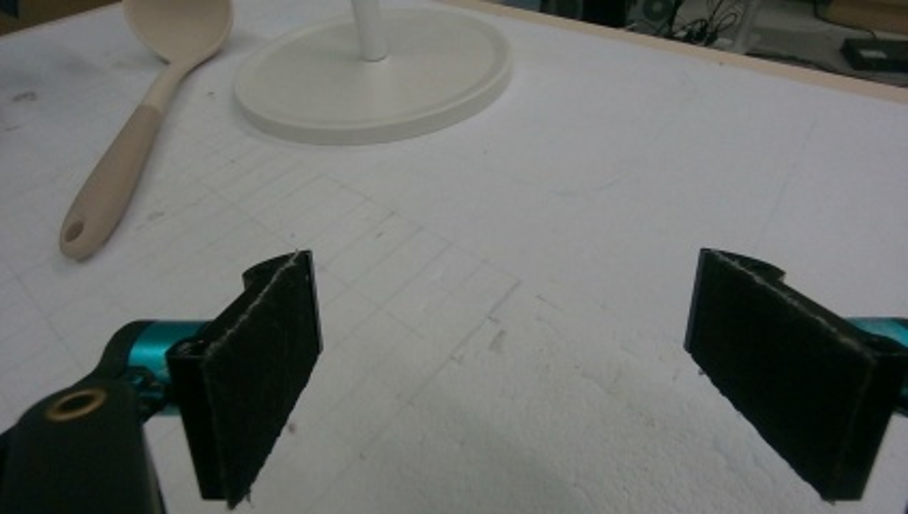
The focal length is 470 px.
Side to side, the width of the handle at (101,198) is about 23 mm.
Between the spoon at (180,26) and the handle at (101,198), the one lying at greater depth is the spoon.
